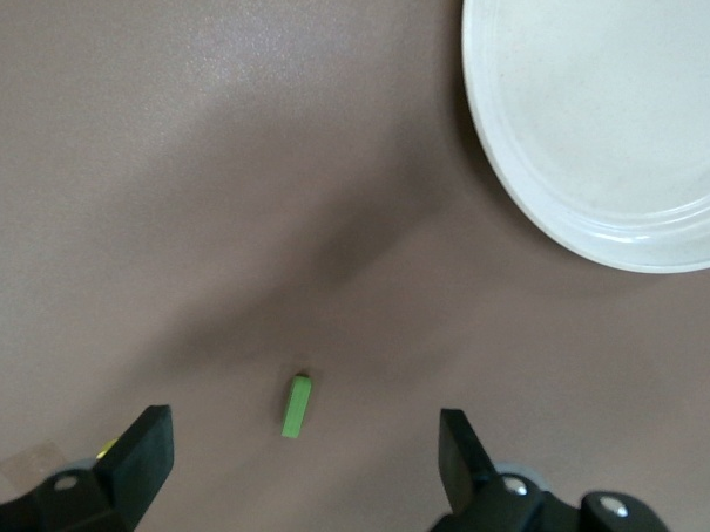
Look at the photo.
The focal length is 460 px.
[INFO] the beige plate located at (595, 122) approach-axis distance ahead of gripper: 0.04 m
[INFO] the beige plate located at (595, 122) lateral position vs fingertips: 0.12 m to the right
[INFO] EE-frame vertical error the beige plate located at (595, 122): 0.11 m up
